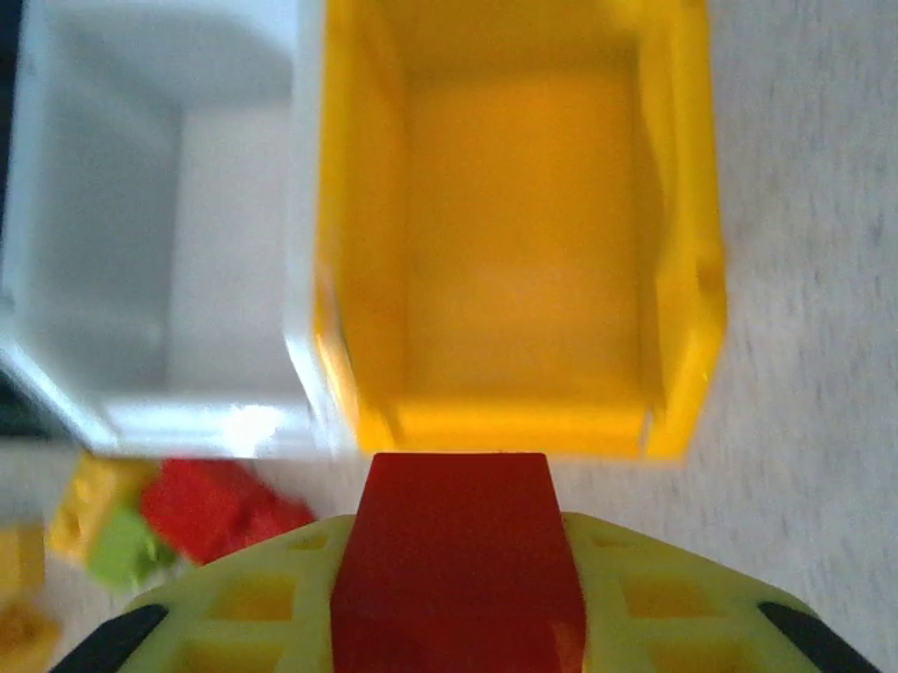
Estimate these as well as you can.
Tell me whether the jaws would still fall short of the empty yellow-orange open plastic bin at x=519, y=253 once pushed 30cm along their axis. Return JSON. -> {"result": false}
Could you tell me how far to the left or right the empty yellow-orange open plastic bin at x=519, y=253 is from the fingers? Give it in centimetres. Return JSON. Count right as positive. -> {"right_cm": 2.8}
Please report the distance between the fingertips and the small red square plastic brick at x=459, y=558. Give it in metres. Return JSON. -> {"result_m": 0.025}
